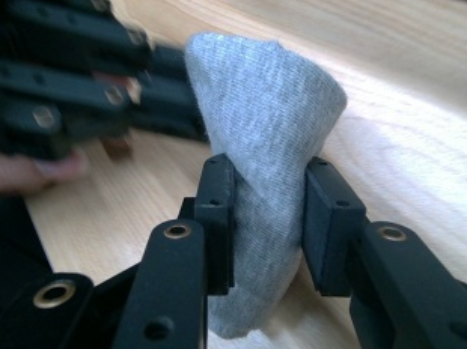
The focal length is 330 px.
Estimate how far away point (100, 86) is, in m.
0.113
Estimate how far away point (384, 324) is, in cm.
5.9
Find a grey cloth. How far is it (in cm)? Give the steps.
Pixel: (267, 140)
Opposite edges: (262, 42), (284, 289)
Size in pixels = sqrt((284 - 262)**2 + (289 - 42)**2) = 248 px
True size ~ 6.6 cm
Depth = focal length * true size / size in pixels = 330 * 6.6 / 248 = 8.8 cm
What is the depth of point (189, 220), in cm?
7.1
